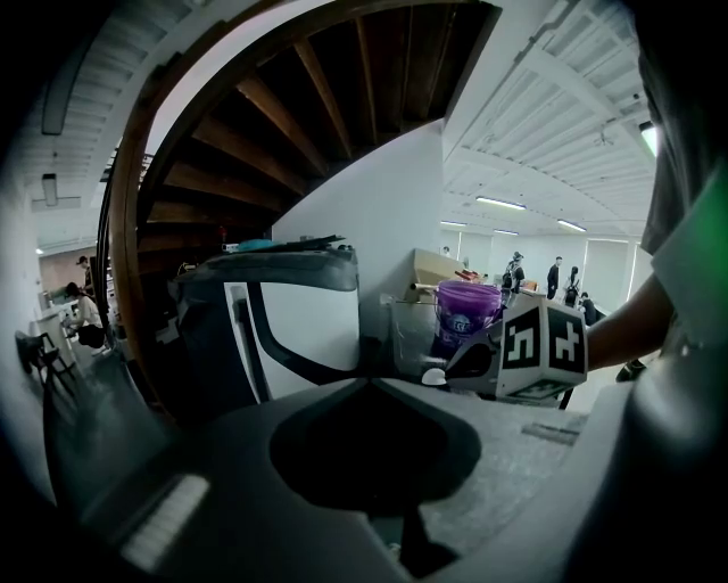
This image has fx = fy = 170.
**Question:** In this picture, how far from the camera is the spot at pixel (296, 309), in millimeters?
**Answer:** about 444 mm

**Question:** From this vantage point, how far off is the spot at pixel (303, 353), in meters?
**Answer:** about 0.473 m

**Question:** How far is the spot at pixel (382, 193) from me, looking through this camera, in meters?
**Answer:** about 1.472 m

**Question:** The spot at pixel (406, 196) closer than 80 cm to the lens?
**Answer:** no

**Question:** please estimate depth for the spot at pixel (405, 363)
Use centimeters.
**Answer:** about 36.3 cm

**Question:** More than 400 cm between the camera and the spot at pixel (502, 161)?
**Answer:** no

